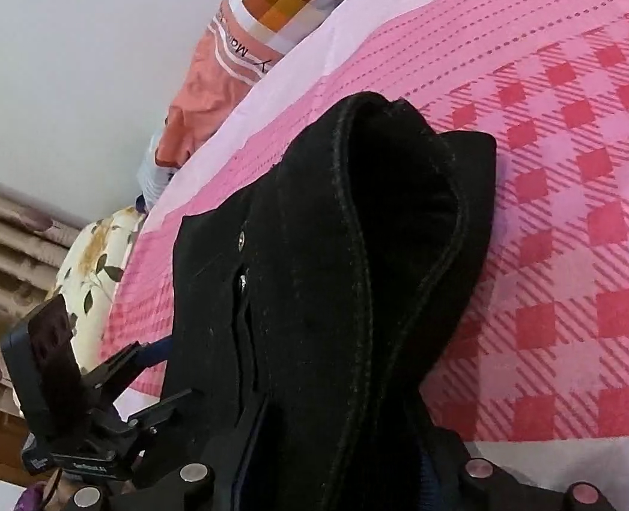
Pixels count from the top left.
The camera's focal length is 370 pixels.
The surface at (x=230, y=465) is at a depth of 3.0 inches.
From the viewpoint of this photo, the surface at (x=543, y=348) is 3.6 inches away.
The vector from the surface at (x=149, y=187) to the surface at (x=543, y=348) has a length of 31.4 inches.
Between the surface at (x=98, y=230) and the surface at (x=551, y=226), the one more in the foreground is the surface at (x=551, y=226).
